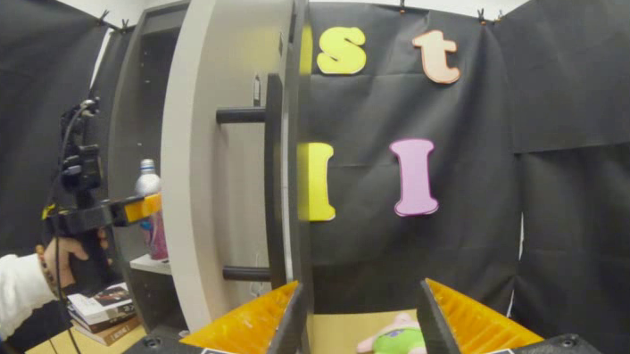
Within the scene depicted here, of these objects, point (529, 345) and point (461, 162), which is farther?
point (461, 162)

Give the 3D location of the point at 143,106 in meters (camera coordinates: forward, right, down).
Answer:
(0.545, -0.395, -0.175)

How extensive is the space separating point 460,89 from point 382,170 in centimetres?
46.8

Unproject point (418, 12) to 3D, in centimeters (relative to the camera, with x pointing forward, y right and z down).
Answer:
(100.6, 42.3, -83.3)

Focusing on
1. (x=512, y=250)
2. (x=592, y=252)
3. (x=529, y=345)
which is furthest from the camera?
(x=512, y=250)

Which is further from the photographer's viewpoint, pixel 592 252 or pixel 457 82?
pixel 457 82

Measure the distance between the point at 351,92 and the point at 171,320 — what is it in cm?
100.6

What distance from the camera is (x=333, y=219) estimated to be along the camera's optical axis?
1.00 m

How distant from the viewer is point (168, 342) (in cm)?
7.4

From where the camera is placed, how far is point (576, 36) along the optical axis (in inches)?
20.01

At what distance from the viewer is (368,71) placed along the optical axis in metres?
1.02

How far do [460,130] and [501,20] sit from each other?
61.8 cm

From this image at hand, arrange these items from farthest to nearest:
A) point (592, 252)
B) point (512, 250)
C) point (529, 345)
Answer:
point (512, 250), point (592, 252), point (529, 345)

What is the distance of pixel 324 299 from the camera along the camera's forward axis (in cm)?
98.8

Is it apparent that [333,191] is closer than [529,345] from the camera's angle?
No

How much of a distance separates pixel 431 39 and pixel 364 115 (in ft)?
1.55

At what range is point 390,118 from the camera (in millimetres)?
987

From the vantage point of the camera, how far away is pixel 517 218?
87.8cm

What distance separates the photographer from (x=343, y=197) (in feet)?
3.27

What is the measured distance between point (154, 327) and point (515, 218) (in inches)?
47.92

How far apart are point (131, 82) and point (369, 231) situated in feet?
2.89

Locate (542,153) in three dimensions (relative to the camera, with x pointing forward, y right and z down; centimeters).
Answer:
(75.2, 77.7, -9.2)

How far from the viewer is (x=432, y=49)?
962 mm
